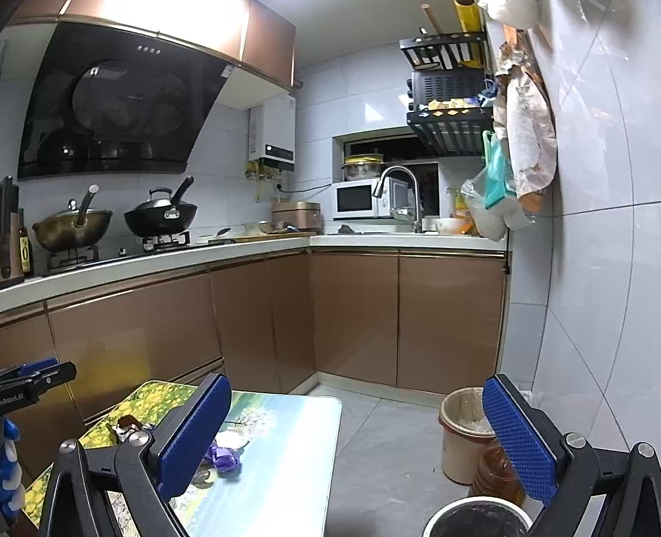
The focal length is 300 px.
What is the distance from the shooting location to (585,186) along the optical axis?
439mm

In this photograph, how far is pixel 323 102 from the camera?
74.83 inches

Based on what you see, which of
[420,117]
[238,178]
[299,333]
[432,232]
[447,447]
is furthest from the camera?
[238,178]

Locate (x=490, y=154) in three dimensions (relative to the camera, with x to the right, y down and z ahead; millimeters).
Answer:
(565, -426, 897)

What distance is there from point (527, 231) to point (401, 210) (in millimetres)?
906

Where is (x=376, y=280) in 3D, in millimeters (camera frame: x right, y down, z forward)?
(201, 54, 1290)

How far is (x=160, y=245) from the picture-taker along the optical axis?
1.04 meters

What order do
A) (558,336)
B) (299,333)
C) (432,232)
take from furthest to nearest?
1. (432,232)
2. (299,333)
3. (558,336)

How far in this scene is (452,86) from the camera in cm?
106.2

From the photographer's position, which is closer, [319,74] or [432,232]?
[432,232]

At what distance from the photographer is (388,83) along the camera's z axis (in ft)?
5.46

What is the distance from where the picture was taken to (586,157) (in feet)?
1.32

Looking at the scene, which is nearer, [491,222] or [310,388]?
[491,222]

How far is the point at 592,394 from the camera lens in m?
0.32

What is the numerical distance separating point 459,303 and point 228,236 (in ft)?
3.44

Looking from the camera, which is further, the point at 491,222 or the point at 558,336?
the point at 491,222

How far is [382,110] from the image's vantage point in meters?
1.72

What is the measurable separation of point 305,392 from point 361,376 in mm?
302

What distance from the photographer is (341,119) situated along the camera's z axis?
1.86 metres

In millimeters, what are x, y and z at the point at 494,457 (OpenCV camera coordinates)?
(448, 522, 604)

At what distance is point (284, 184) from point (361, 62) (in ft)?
3.52

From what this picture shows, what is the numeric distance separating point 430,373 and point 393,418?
10.55 inches

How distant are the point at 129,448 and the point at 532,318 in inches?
42.12
